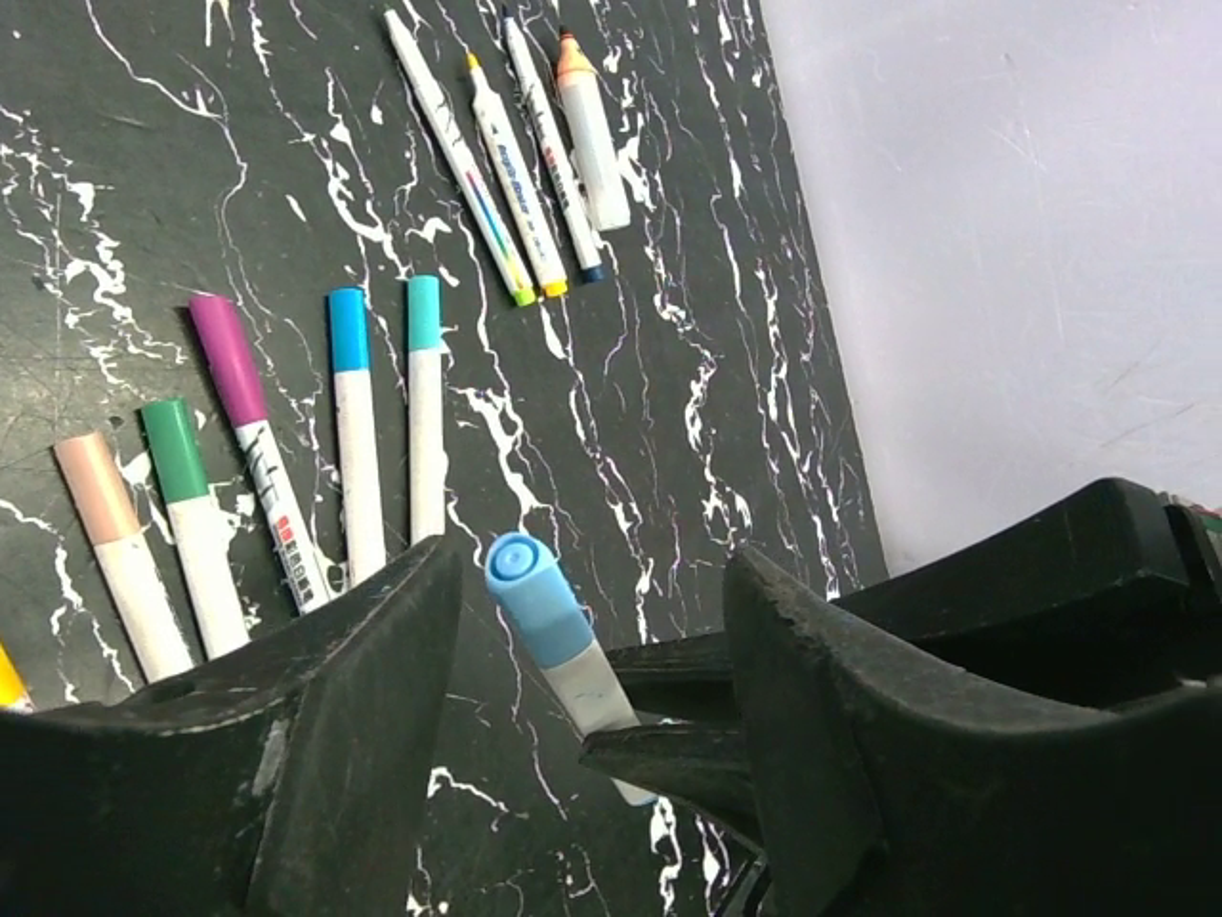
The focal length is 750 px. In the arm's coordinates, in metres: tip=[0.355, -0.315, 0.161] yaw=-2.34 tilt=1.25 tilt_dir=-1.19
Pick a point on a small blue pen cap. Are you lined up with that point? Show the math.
Small blue pen cap: pixel (524, 577)
Going straight down, the gripper lands at: (240, 569)
Error right in the image ≈ -0.020 m, ignoring height (the point only appears right of the landing spot because of the viewpoint)
Error up in the image ≈ -0.004 m
Image right, in the arm's axes = (cos(yaw), sin(yaw)) = (cos(-2.34), sin(-2.34)) = (-0.696, -0.718)
Image up, in the arm's axes = (-sin(yaw), cos(yaw)) = (0.718, -0.696)
Move = error right × image right + error up × image up = -0.020 × (-0.696, -0.718) + (-0.004) × (0.718, -0.696) = (0.011, 0.017) m
Target = tip + move = (0.355, -0.315) + (0.011, 0.017) = (0.366, -0.298) m
Distance to move = √(0.011² + 0.017²) = 0.02025 m
Lined up (within 0.02 m)? 0.02025 ≥ 0.02, so no
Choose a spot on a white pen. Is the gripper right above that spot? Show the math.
White pen: pixel (527, 77)
Going straight down, the gripper lands at: (240, 569)
Error right in the image ≈ 0.110 m
Error up in the image ≈ 0.236 m
Image right, in the arm's axes = (cos(yaw), sin(yaw)) = (cos(-2.34), sin(-2.34)) = (-0.696, -0.718)
Image up, in the arm's axes = (-sin(yaw), cos(yaw)) = (0.718, -0.696)
Move = error right × image right + error up × image up = 0.110 × (-0.696, -0.718) + 0.236 × (0.718, -0.696) = (0.093, -0.243) m
Target = tip + move = (0.355, -0.315) + (0.093, -0.243) = (0.448, -0.558) m
Distance to move = √(0.093² + (-0.243)²) = 0.260 m
Lined up (within 0.02 m)? 0.260 ≥ 0.02, so no
